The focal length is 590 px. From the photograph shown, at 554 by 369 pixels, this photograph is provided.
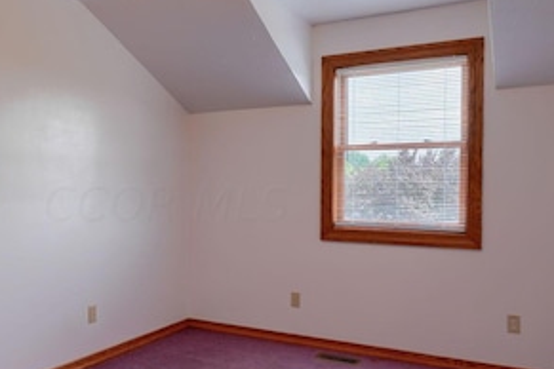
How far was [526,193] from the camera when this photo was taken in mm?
4069

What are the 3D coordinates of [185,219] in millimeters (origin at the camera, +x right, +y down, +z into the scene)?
(-801, 306, 4971)

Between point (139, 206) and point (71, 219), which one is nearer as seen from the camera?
point (71, 219)

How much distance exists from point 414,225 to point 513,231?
607mm

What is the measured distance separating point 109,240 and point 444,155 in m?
2.39

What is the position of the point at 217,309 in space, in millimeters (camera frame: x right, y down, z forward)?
(-518, 1062, 4930)

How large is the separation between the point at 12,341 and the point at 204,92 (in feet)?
7.90

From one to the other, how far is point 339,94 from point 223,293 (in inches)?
73.3

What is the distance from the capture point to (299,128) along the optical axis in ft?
15.2

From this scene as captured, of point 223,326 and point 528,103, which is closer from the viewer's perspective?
point 528,103

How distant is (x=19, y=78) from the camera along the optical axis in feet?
10.5

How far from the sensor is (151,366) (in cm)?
386

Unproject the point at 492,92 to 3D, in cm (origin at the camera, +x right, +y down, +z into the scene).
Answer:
(134, -59, 413)

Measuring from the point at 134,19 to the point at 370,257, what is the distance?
237 cm

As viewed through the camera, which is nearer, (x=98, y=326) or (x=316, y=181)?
(x=98, y=326)

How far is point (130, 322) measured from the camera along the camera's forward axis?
4.25 m

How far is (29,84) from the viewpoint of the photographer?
3.27 meters

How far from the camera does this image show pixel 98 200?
12.8ft

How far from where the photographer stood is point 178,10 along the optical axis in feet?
12.2

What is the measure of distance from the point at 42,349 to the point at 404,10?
3.30 m

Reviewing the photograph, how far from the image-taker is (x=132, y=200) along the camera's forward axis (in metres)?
4.26
